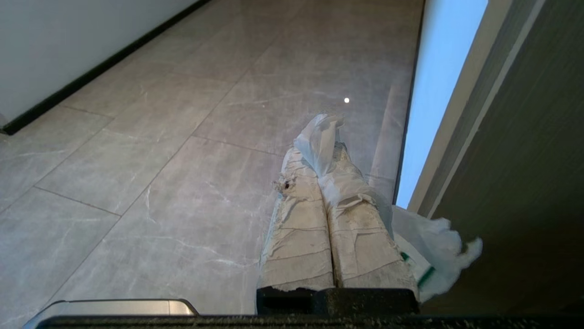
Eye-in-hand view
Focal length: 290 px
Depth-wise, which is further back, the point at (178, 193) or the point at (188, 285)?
the point at (178, 193)
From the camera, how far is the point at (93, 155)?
120.0 cm
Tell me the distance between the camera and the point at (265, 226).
94.4 cm
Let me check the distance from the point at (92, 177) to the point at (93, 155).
12.8 cm
